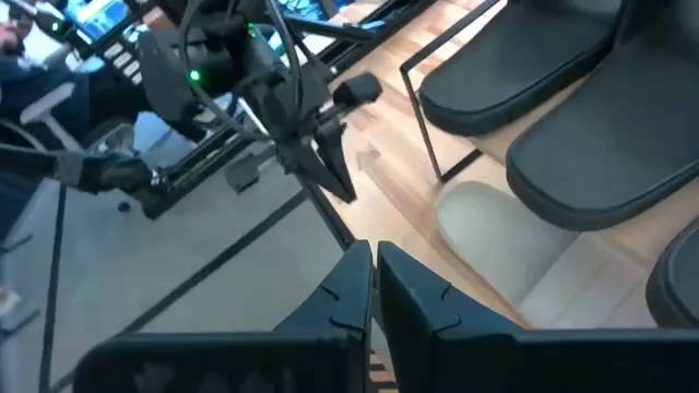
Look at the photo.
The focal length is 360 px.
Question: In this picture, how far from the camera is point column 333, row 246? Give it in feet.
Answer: 4.7

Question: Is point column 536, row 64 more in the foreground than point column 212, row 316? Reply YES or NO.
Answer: YES.

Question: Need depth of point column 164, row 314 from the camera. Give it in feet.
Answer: 5.3

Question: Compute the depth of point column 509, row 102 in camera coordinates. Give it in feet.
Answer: 0.8

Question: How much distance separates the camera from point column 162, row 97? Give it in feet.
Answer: 1.0

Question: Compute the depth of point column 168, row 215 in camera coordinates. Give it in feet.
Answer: 6.6

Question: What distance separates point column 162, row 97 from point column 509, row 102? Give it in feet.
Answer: 0.9

